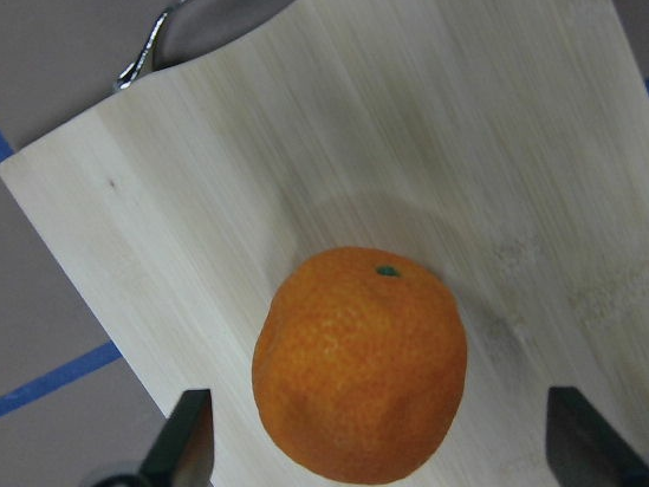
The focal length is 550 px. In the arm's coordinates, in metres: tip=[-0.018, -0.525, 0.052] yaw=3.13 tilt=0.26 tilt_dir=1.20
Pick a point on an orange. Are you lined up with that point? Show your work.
Orange: at (359, 365)
Spot straight below the gripper: (375, 401)
Offset right in the image ≈ -0.004 m
Offset up in the image ≈ 0.021 m
Image right, in the arm's axes = (cos(yaw), sin(yaw)) = (cos(3.13), sin(3.13)) = (-1.000, 0.012)
Image up, in the arm's axes = (-sin(yaw), cos(yaw)) = (-0.012, -1.000)
Move = offset right × image right + offset up × image up = -0.004 × (-1.000, 0.012) + 0.021 × (-0.012, -1.000) = (0.004, -0.021) m
Goal = tip + move = (-0.018, -0.525) + (0.004, -0.021) = (-0.014, -0.546) m
Length of the move = √(0.004² + (-0.021)²) = 0.021 m
Lined up (within 0.02 m)? 0.021 ≥ 0.02, so no
